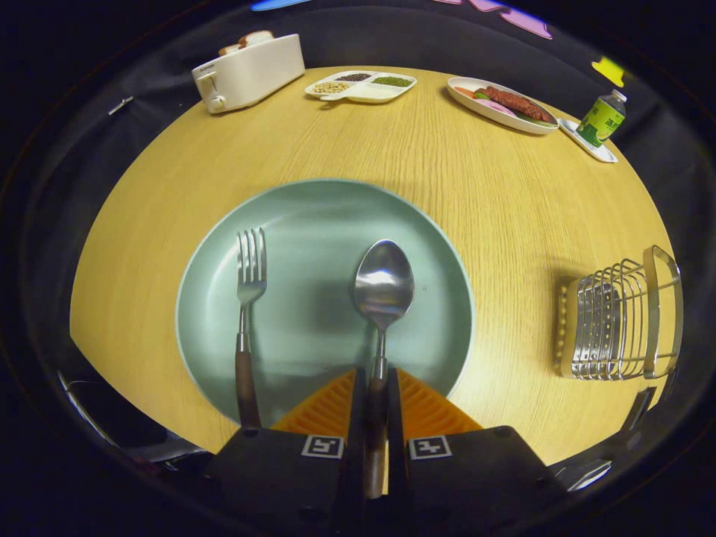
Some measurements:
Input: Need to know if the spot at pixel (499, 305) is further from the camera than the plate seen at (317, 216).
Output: No.
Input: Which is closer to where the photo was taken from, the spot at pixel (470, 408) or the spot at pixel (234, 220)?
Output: spot at pixel (470, 408)
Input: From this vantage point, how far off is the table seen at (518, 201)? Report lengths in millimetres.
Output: 194
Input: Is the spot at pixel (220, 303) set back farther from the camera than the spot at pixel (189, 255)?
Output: No.
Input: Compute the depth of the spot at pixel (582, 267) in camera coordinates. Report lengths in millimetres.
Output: 164
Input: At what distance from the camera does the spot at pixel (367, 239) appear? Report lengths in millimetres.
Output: 180
